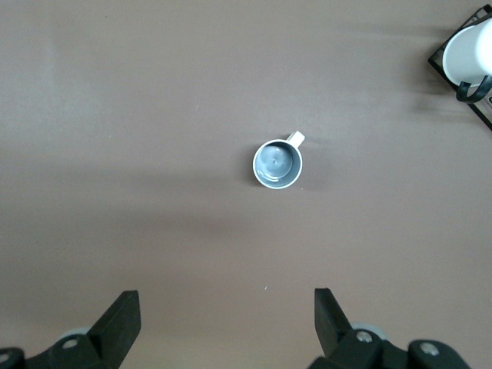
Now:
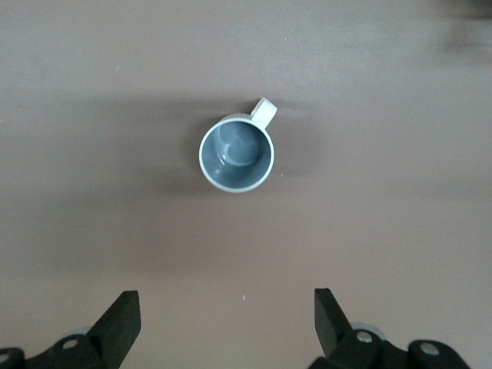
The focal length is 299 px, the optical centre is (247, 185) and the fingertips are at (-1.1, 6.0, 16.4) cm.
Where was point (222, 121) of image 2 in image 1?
[269, 141]
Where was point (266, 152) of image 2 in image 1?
[296, 164]
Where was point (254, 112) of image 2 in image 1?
[289, 138]
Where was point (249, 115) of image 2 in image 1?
[286, 140]
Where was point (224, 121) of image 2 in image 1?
[270, 142]
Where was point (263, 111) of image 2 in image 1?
[296, 137]
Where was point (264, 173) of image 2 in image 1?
[293, 178]
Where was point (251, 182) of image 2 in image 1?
[286, 182]
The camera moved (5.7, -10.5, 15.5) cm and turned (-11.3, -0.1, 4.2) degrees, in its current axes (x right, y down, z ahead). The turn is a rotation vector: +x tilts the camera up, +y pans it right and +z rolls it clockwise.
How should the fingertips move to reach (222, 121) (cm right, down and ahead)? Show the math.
Match in image 1: (269, 141)
Lens distortion: small
Corrected for the turn = (269, 141) rotated by (11.3, 0.1, -4.2) degrees = (265, 77)
Shift in y = 77 - 121 = -44 px
Pixels from centre = 77 - 185 = -108 px
Depth = (focal length * move down - pixels from centre * move ahead) / shift = (299 * (-10.5) - (-108) * 15.5) / (-44) = (-3139.5 - (-1674)) / (-44) = -1465.5 / (-44) = 33.3 cm
Right of the camera = (x - centre x) * depth / focal length = (222 - 247) * 33.3 / 299 = -2.8 cm
Down from the camera = (y - centre y) * depth / focal length = (121 - 185) * 33.3 / 299 = -7.1 cm
From the fingertips = (right, down, depth) - fingertips = (-2.8, -7.1, 33.3) - (-1.1, 6.0, 16.4) = (-1.7, -13.1, 16.9) cm
Is that point where the fingertips would close? no
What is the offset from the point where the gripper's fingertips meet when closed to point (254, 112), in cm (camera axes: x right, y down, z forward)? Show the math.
Match in image 1: (289, 138)
Lens distortion: small
Corrected for the turn = (289, 138) rotated by (11.3, 0.1, -4.2) degrees = (286, 72)
Shift in y = 72 - 112 = -40 px
Pixels from centre = 72 - 185 = -113 px
Depth = (focal length * move down - pixels from centre * move ahead) / shift = (299 * (-10.5) - (-113) * 15.5) / (-40) = (-3139.5 - (-1751.5)) / (-40) = -1388 / (-40) = 34.7 cm
Right of the camera = (x - centre x) * depth / focal length = (254 - 247) * 34.7 / 299 = 0.8 cm
Down from the camera = (y - centre y) * depth / focal length = (112 - 185) * 34.7 / 299 = -8.5 cm
From the fingertips = (right, down, depth) - fingertips = (0.8, -8.5, 34.7) - (-1.1, 6.0, 16.4) = (1.9, -14.5, 18.3) cm
Is that point where the fingertips would close? no
